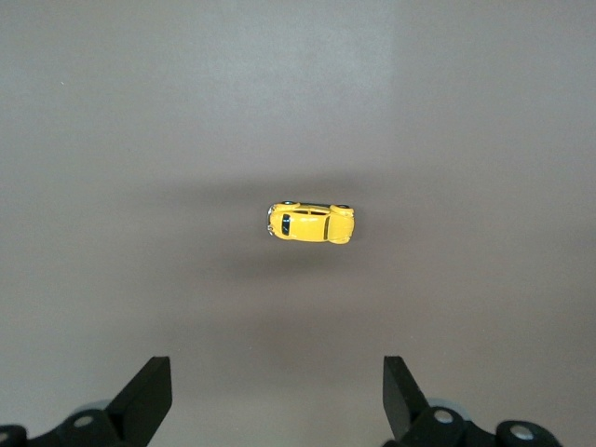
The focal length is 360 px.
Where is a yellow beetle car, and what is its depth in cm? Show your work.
Position in the image: (292, 221)
Edges: (267, 219), (353, 225)
Span in the image = √((353 − 267)² + (225 − 219)²) = 86 px
Physical span ≈ 10.6 cm
Distance = focal length × physical span / span in the image = 360 × 10.6 / 86 = 44.4 cm
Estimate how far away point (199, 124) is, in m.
0.43
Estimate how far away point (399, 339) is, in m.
0.52
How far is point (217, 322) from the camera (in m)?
0.51
